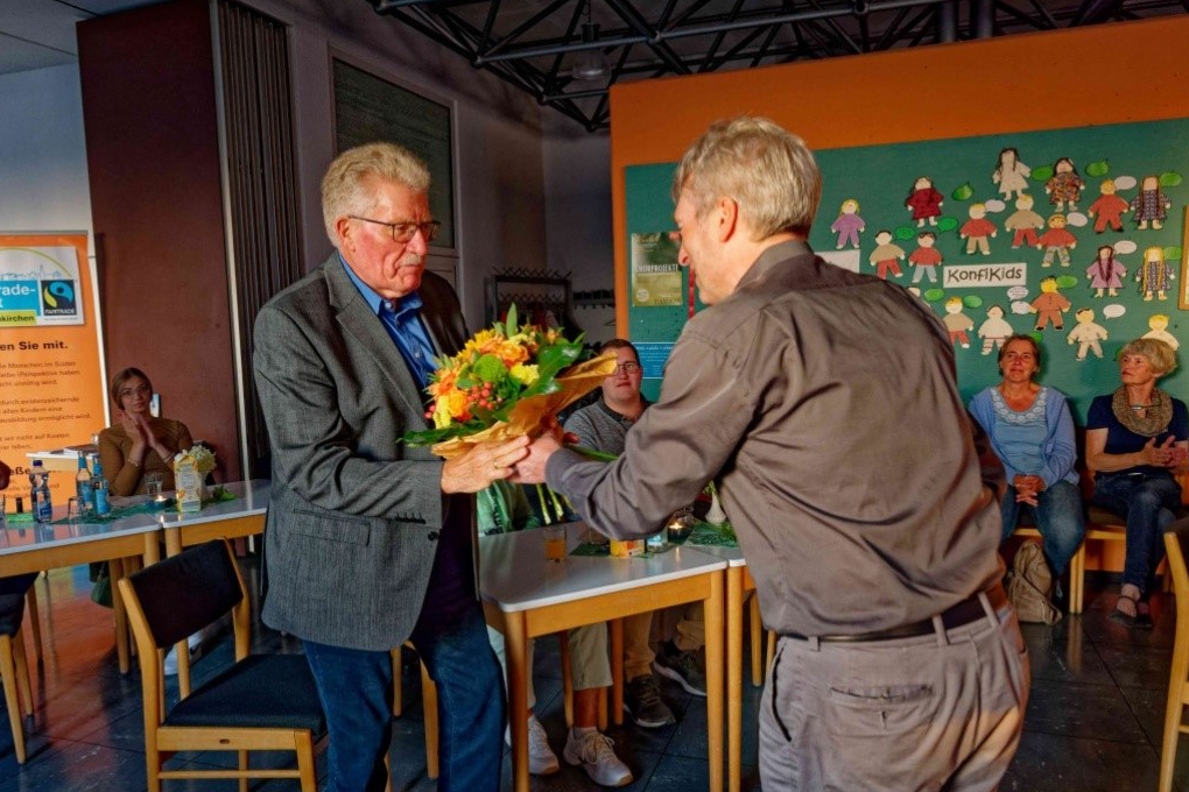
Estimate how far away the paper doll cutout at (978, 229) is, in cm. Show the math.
Edge pixels: (982, 202), (983, 255)
Real size ≈ 32.7 cm
Size in pixels = √((983 - 982)² + (255 - 202)²) = 53 px
Focal length ≈ 900 px
Distance = focal length · real size / size in pixels = 900 · 32.7 / 53 = 555.3 cm
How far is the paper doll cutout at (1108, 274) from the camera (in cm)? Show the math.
Edge pixels: (1106, 244), (1106, 297)
Real size ≈ 31.3 cm
Size in pixels = 297 - 244 = 53 px
Distance = focal length · real size / size in pixels = 900 · 31.3 / 53 = 531.5 cm
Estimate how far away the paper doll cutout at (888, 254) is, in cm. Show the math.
Edge pixels: (886, 230), (886, 278)
Real size ≈ 30.9 cm
Size in pixels = 278 - 230 = 48 px
Distance = focal length · real size / size in pixels = 900 · 30.9 / 48 = 579.4 cm
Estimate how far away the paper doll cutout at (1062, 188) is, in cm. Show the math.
Edge pixels: (1064, 157), (1064, 212)
Real size ≈ 33.8 cm
Size in pixels = 212 - 157 = 55 px
Distance = focal length · real size / size in pixels = 900 · 33.8 / 55 = 553.1 cm
